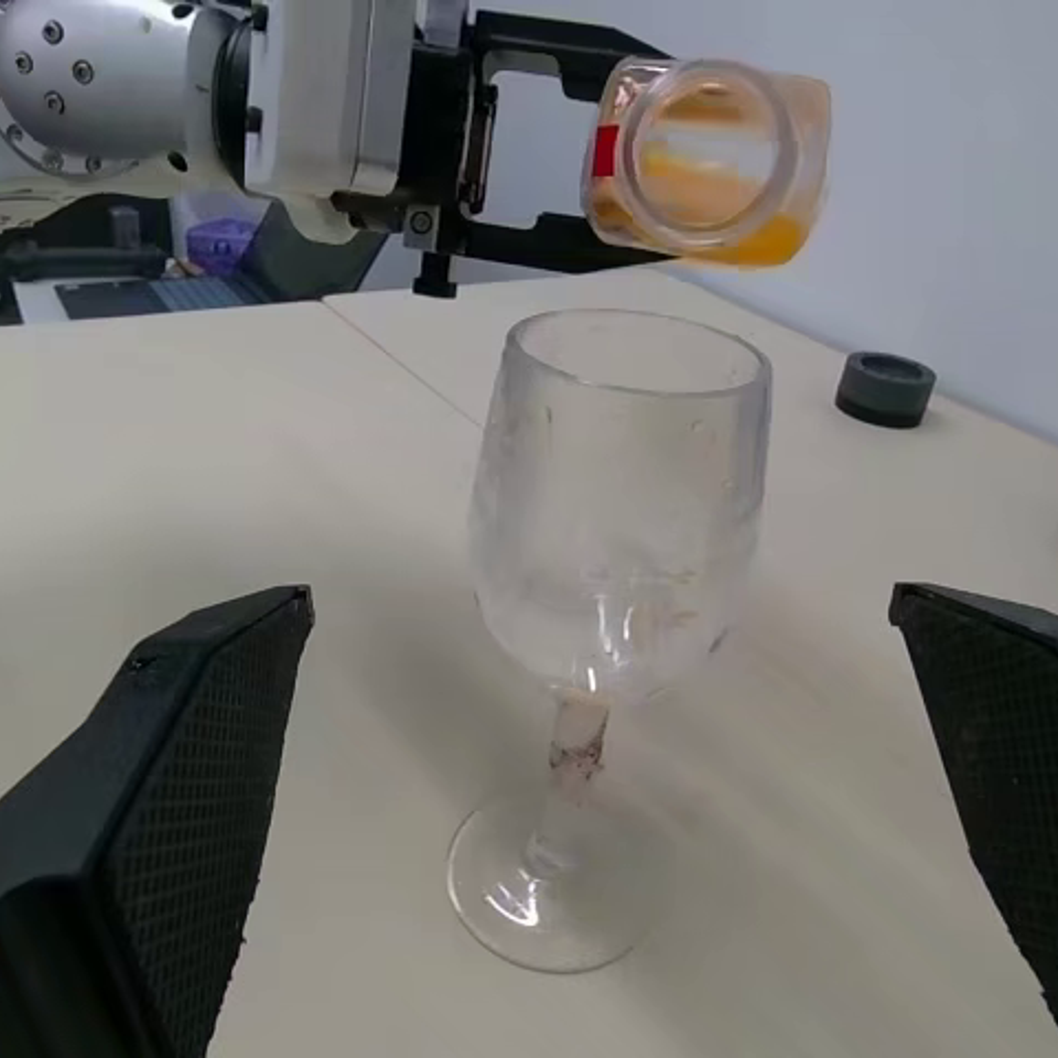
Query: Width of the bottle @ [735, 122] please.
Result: 5.5 centimeters
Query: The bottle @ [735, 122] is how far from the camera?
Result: 19.5 centimeters
